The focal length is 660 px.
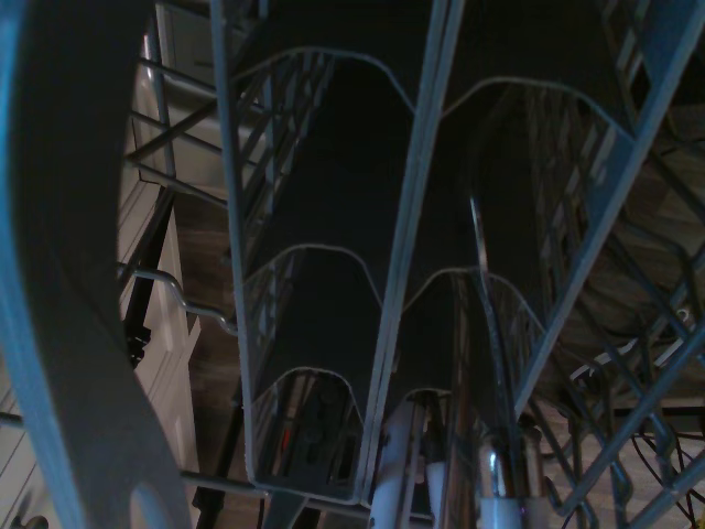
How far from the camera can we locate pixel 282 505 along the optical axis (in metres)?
0.252

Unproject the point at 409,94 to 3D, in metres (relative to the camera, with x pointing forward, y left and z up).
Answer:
(0.129, -0.009, 0.034)

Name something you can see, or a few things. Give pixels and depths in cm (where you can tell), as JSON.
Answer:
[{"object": "fork", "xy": [483, 276]}, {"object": "cutlery basket", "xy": [375, 276], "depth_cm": 17.5}]

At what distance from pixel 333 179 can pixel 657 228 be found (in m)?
1.044

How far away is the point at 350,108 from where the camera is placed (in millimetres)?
226

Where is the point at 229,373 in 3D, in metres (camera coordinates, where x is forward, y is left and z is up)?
(1.567, 0.313, -0.248)

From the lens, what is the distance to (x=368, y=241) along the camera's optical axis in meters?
0.183

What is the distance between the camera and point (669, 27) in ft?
0.404

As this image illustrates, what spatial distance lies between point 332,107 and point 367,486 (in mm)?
136

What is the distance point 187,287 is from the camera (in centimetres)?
136.3

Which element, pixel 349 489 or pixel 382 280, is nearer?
pixel 382 280

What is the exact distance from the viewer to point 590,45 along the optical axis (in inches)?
5.67

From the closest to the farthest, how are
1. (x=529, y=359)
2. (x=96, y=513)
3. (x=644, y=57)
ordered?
(x=96, y=513)
(x=644, y=57)
(x=529, y=359)

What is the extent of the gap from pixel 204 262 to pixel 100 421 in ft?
4.104

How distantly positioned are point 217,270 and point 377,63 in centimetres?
122.0

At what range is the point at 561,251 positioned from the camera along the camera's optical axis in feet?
0.579

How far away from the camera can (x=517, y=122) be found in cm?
22.9

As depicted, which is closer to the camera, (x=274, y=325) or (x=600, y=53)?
(x=600, y=53)
